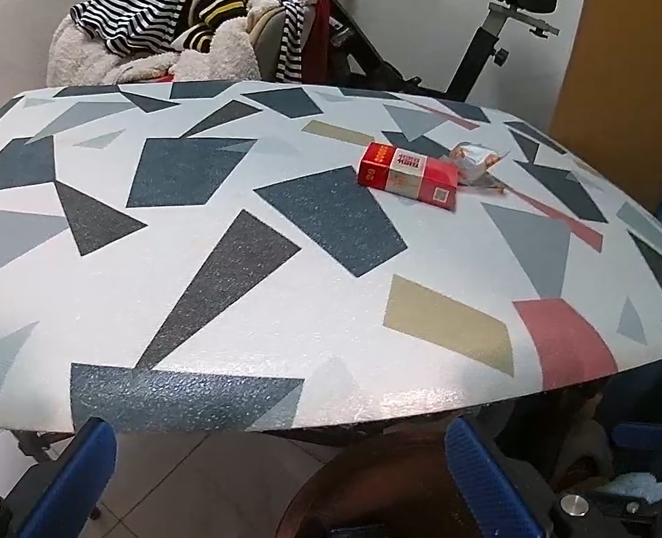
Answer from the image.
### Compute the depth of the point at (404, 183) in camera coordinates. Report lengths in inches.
14.2 in, roughly.

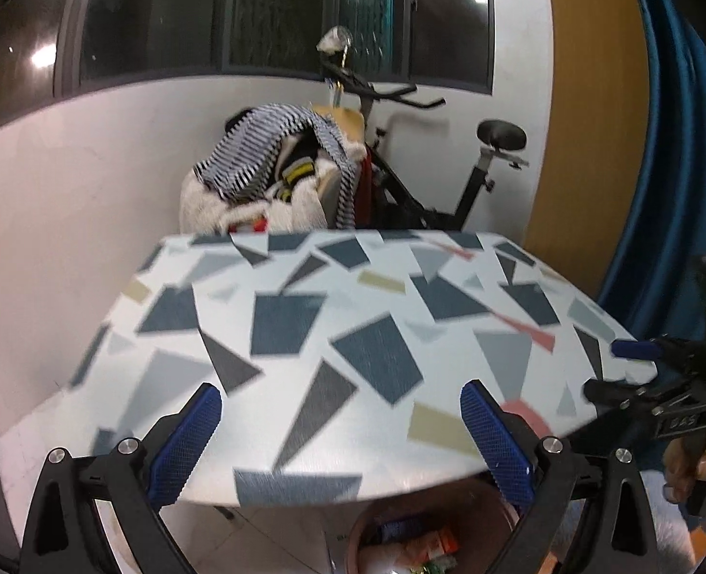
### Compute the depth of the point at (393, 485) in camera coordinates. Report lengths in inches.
9.0 in, roughly.

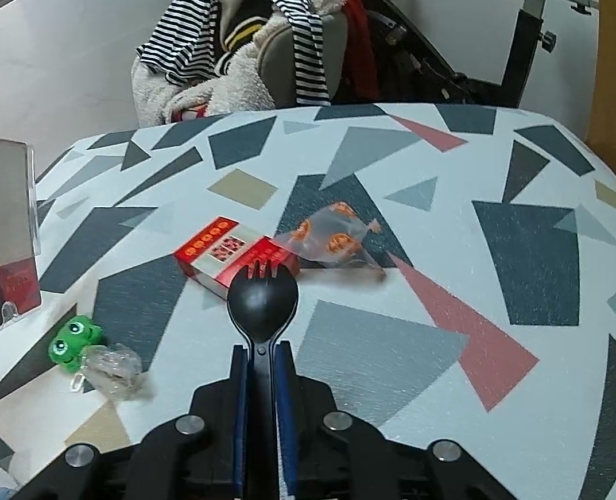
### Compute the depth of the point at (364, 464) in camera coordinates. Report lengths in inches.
2.6 in, roughly.

